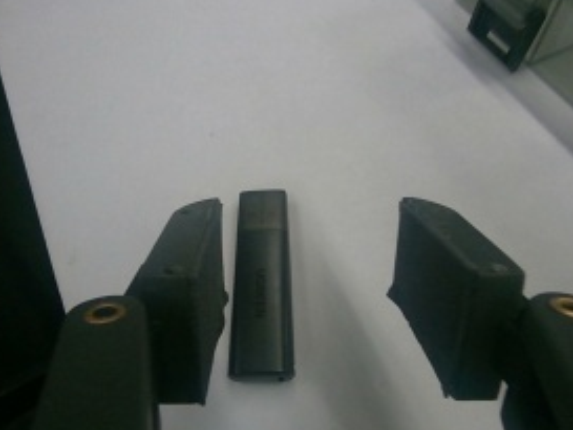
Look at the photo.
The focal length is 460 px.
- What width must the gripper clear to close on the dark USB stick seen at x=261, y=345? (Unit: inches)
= 0.7
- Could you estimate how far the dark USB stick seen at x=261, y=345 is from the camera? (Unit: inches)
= 5.0
